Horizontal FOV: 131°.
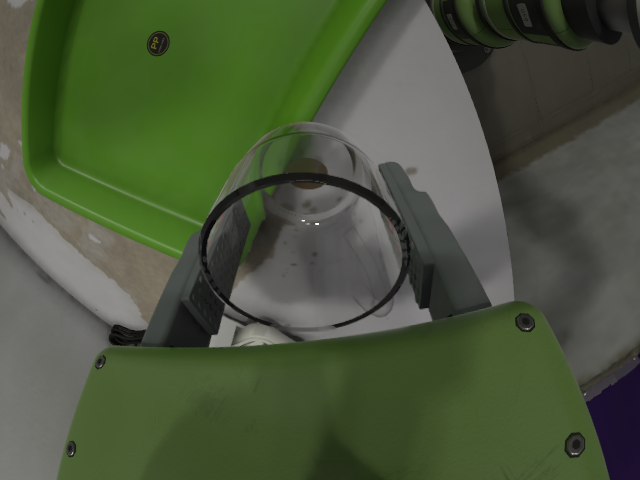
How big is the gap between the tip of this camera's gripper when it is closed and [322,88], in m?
0.067

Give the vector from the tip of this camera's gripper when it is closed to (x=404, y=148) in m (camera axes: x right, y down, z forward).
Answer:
(0.075, -0.049, 0.071)

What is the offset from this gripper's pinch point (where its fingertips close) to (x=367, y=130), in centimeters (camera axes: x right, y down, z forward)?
(4.3, -6.0, 6.1)

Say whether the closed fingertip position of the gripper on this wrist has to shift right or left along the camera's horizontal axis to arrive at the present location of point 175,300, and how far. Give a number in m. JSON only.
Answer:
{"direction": "left", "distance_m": 0.041}

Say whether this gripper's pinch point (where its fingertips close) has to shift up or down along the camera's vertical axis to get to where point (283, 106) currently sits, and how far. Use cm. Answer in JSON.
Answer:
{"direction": "up", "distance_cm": 7.0}

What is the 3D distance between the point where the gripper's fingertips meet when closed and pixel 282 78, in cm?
9.8

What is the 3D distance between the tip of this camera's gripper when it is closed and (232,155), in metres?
0.105

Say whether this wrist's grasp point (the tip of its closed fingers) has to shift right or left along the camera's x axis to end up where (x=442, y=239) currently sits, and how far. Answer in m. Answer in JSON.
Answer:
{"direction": "right", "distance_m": 0.043}

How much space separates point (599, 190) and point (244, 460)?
3.624 feet

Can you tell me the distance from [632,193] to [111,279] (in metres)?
1.321

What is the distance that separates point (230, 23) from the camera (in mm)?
148

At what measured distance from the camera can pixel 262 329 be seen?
0.325m

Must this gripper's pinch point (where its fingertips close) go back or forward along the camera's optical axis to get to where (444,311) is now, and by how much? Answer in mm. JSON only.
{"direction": "back", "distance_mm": 75}

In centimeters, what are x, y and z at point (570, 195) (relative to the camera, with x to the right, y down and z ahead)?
(83.4, -14.8, 66.1)

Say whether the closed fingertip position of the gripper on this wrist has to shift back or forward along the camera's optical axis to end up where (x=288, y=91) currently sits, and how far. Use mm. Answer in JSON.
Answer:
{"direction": "forward", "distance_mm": 36}

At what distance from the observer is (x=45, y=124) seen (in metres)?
0.159

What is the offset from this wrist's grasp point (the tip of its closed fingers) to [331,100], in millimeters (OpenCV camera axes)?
(14, -78, 46)

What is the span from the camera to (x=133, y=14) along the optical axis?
129mm

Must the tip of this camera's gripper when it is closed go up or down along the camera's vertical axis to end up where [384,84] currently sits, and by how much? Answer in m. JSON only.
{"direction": "up", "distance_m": 0.090}

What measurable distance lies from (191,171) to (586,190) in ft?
3.557
